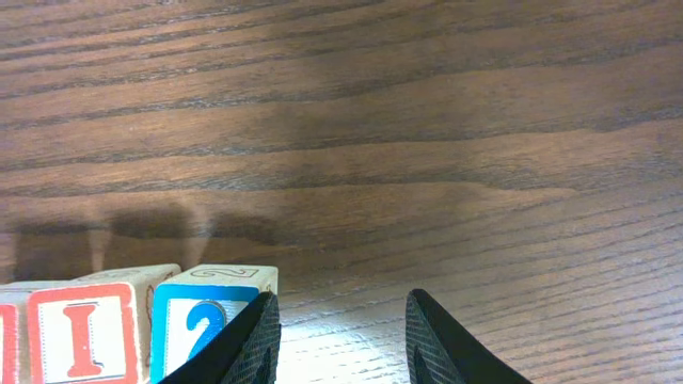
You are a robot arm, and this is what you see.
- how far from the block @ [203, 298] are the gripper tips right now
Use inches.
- Straight-line range from the fingertips to the block @ [203, 298]: 1.5in.
